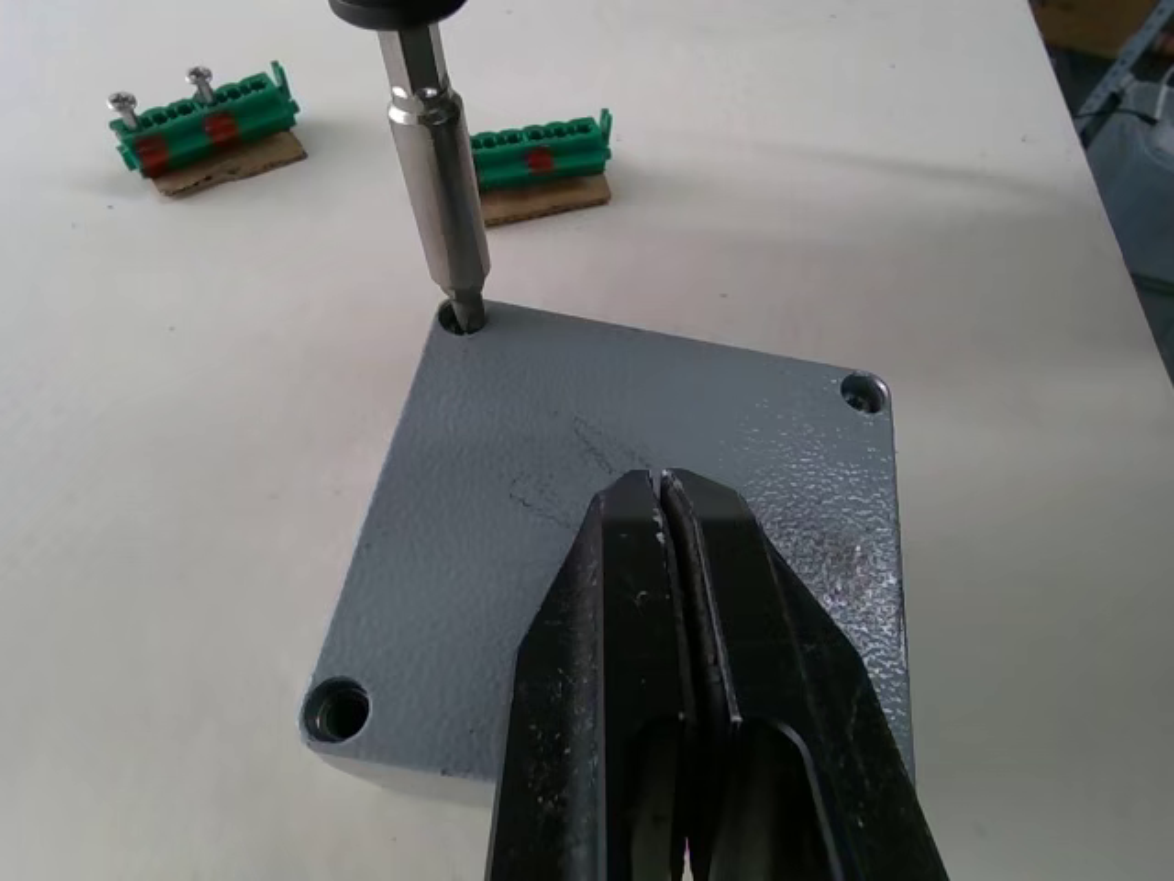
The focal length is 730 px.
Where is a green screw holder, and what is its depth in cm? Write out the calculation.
Pixel: (516, 156)
Endpoints: (540, 125), (550, 179)
Apparent size = sqrt((550 - 540)^2 + (179 - 125)^2) = 55 px
True size: about 1.5 cm
Distance from the camera = focal length * true size / apparent size = 730 * 1.5 / 55 = 19.9 cm
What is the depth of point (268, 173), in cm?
21.1
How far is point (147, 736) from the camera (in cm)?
13.6
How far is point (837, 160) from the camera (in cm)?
23.9
